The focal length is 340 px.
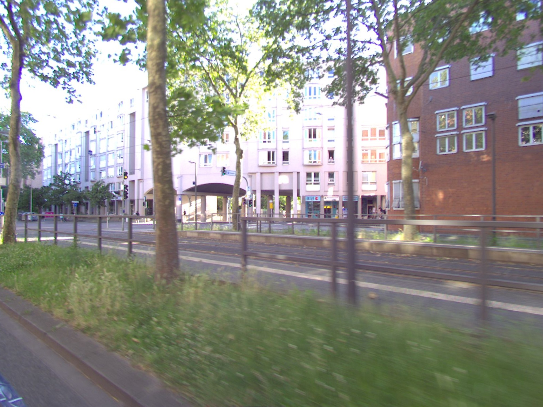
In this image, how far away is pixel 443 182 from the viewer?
26.3 m

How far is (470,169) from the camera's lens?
25.2 m

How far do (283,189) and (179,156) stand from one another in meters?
15.2

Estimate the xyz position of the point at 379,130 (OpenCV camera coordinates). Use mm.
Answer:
(13433, -8910, 42957)

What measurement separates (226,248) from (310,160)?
3180 centimetres

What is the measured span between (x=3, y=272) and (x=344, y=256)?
8901mm

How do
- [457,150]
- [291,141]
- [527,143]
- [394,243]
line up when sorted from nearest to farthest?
[394,243] < [527,143] < [457,150] < [291,141]

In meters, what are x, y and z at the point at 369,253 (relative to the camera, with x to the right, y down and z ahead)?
(3.32, 1.68, 11.76)

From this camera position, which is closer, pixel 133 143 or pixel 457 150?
pixel 457 150

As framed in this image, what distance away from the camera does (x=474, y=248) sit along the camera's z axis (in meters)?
10.4

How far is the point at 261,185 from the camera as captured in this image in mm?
44585

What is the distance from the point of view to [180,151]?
46.0m

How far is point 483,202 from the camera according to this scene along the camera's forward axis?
2471 centimetres

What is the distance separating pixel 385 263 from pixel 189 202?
4098 centimetres

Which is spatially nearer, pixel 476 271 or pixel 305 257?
pixel 476 271

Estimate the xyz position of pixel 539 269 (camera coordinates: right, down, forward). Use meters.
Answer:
(6.66, 1.60, 8.76)

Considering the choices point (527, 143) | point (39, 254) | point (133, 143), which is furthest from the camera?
point (133, 143)

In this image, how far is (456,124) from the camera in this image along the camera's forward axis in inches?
1016

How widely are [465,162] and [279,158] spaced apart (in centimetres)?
2300

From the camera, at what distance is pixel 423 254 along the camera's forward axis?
11354 millimetres

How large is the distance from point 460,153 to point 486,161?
179 cm

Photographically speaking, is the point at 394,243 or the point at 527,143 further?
the point at 527,143

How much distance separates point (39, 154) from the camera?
50.6m
